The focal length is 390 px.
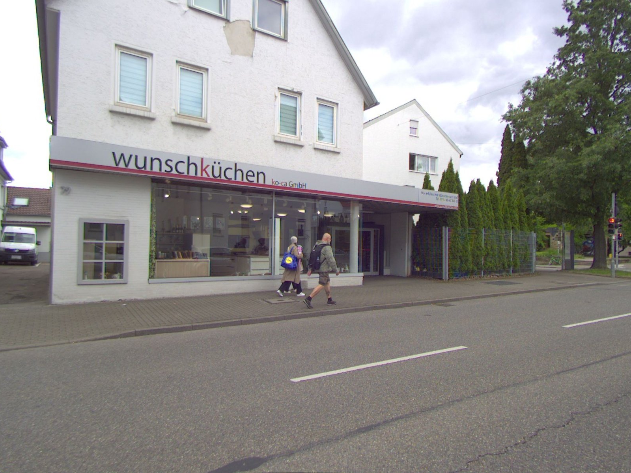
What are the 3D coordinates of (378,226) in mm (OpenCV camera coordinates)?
(2938, -431, 18284)

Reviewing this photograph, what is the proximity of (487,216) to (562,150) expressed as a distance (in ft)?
28.4

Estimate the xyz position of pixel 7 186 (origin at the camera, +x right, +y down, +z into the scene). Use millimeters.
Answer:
(-26915, -4221, 32925)

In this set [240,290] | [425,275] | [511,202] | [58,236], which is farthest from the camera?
[511,202]

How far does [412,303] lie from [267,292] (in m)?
3.95

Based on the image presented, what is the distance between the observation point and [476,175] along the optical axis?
1814cm

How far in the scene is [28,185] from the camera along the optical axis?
112 feet

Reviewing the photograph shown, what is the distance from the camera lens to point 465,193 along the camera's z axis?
1765 centimetres

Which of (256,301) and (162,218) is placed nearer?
(256,301)

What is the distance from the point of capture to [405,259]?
17.8 metres

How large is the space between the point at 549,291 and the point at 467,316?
655cm

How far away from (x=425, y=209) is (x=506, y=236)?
16.3 feet

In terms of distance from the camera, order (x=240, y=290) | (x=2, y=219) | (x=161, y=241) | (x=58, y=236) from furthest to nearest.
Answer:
(x=2, y=219)
(x=161, y=241)
(x=240, y=290)
(x=58, y=236)

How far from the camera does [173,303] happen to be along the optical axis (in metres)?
8.87

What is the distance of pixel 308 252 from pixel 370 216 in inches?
437

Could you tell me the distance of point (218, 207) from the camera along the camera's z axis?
15960 millimetres

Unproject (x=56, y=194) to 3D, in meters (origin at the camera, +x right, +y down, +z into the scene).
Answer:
(-5.84, -0.91, 8.53)

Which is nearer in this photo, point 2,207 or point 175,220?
point 175,220

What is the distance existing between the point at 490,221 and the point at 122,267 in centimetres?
1563

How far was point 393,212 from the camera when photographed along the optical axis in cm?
1840

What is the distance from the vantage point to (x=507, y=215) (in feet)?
63.6

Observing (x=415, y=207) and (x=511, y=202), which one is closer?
(x=415, y=207)

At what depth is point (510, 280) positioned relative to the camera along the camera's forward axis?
607 inches
